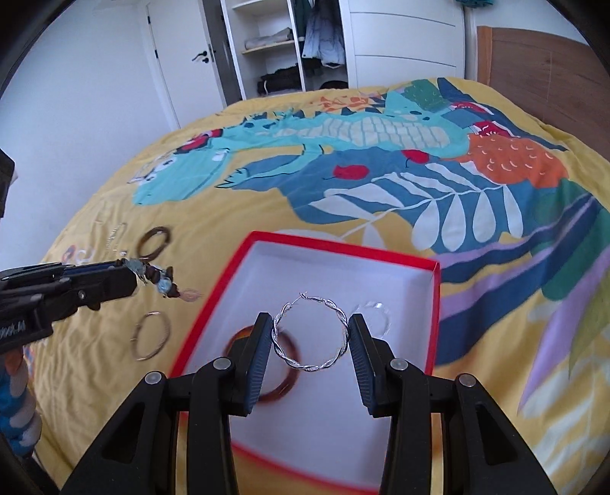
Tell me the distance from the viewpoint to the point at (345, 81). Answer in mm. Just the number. 1443
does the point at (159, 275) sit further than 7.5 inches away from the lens No.
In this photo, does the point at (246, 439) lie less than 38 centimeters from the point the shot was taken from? Yes.
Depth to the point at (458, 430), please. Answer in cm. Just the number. 4.5
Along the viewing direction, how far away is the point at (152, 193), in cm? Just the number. 47.7
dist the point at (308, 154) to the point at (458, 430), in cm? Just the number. 47.9
